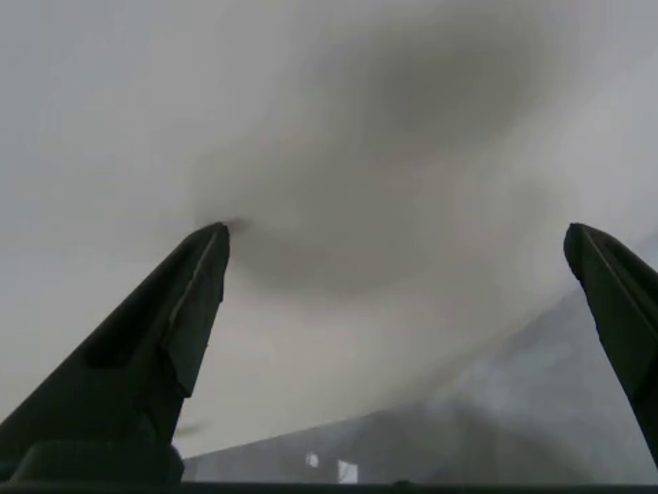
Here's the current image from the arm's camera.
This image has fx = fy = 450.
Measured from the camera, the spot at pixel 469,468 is 66.6cm away.
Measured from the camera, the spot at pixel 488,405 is 66.7cm away.
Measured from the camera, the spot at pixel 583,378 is 60.3cm away.
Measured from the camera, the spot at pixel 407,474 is 71.3cm away.
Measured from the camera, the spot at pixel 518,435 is 63.6cm away.
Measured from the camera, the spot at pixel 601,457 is 57.3cm away.
